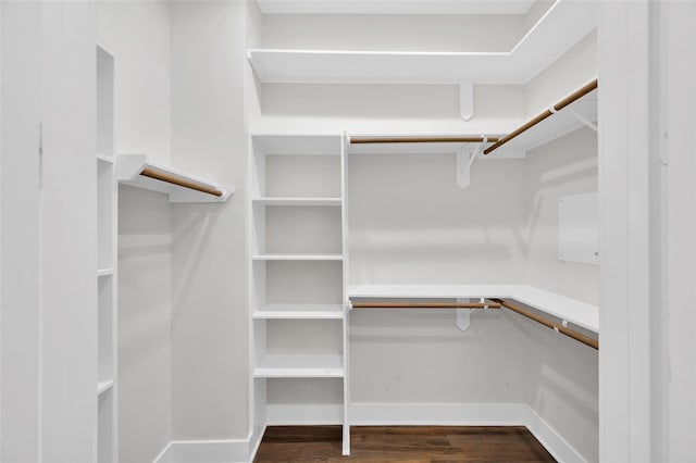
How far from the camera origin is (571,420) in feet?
5.82

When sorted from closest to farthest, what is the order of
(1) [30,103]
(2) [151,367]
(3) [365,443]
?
(1) [30,103] → (2) [151,367] → (3) [365,443]

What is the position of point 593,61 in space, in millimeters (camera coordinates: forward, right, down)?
(1646, 1093, -758)

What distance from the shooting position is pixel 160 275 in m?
1.75

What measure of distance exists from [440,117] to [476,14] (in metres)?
0.66

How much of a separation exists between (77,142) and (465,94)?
2214 mm

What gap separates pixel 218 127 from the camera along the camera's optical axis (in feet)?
6.18

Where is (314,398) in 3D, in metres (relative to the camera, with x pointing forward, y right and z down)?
(2.23, -0.20, 1.01)

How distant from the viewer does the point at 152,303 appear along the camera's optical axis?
168cm

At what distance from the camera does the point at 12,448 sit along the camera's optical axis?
31 centimetres

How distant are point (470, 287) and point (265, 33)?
1955 millimetres

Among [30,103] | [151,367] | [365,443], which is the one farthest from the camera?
[365,443]

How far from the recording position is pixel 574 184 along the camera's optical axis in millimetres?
1750

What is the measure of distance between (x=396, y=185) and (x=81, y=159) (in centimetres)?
198

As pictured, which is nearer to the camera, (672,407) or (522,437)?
(672,407)

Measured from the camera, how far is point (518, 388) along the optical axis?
2246mm

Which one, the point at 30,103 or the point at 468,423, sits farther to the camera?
the point at 468,423

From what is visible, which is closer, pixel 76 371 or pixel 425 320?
pixel 76 371

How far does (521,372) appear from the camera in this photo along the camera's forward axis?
225 cm

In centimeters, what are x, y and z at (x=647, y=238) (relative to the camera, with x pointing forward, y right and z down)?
(35, 28, 1)

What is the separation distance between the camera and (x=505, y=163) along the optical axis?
88.9 inches

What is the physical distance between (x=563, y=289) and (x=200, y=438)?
1978mm

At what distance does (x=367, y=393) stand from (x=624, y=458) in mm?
2036
